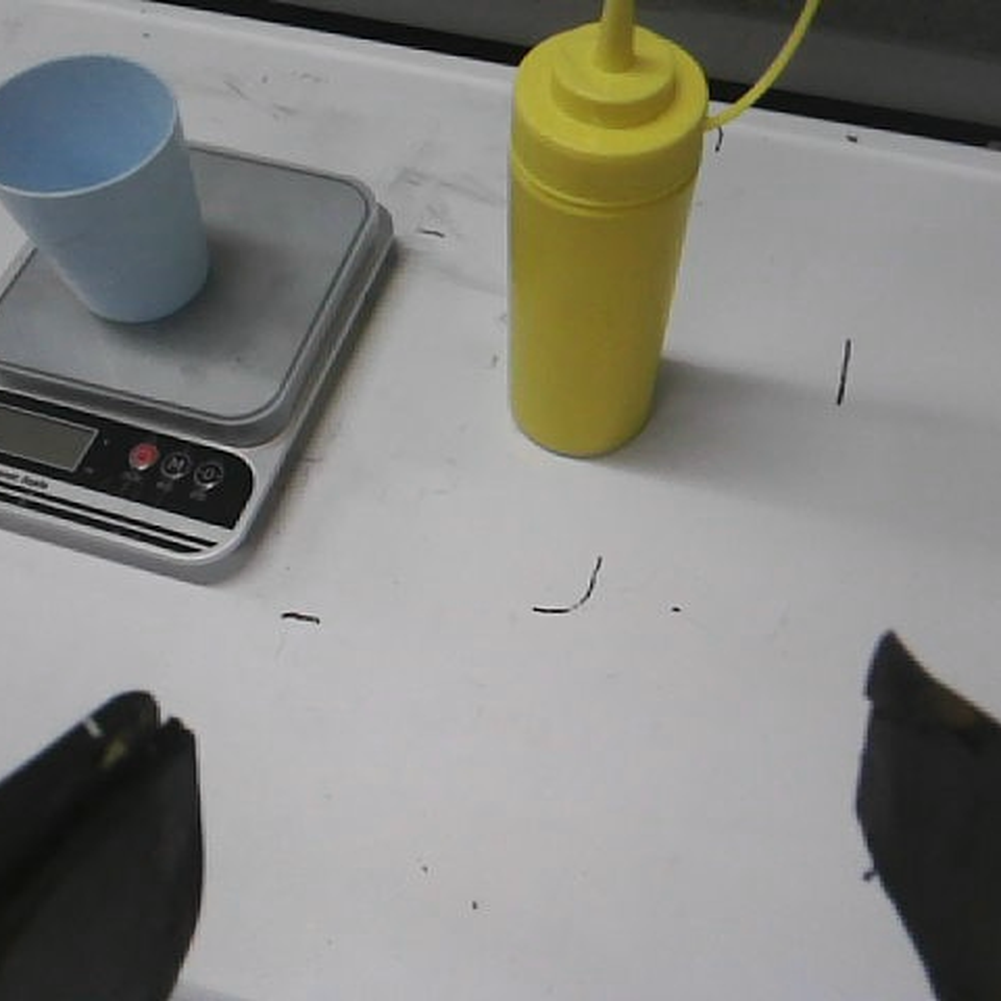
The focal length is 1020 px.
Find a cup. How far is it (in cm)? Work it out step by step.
Position in the image: (78, 147)
Endpoints: (32, 239), (180, 128)
Size in pixels = sqrt((180 - 32)**2 + (239 - 128)**2) = 185 px
Actual size ~ 7.0 cm
Depth = focal length * actual size / size in pixels = 1020 * 7.0 / 185 = 38.6 cm
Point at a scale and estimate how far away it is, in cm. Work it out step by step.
Position in the image: (134, 443)
Endpoints: (5, 275), (308, 419)
Size in pixels = sqrt((308 - 5)**2 + (419 - 275)**2) = 335 px
Actual size ~ 14.9 cm
Depth = focal length * actual size / size in pixels = 1020 * 14.9 / 335 = 45.4 cm
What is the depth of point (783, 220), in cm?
51.9
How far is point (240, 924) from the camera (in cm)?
34.6
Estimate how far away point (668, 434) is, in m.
0.45
